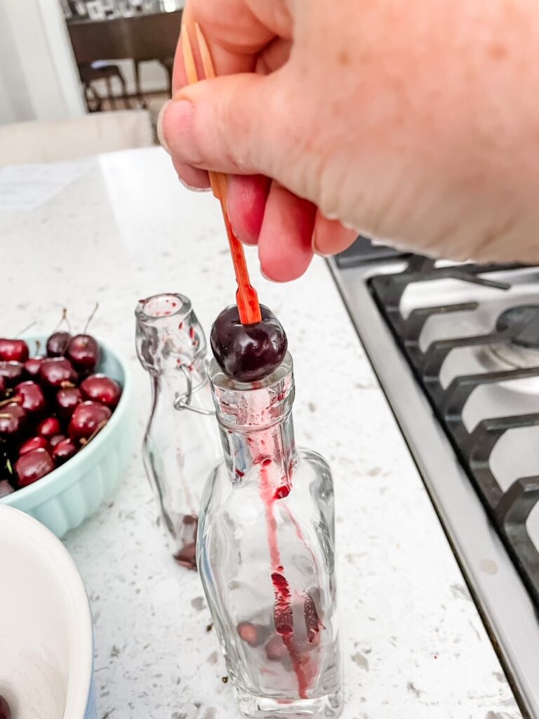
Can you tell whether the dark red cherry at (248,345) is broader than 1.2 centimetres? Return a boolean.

True

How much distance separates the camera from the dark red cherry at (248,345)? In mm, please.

304 millimetres.

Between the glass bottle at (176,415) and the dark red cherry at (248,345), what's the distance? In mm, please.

133 millimetres.

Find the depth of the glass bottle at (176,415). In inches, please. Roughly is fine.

17 inches.

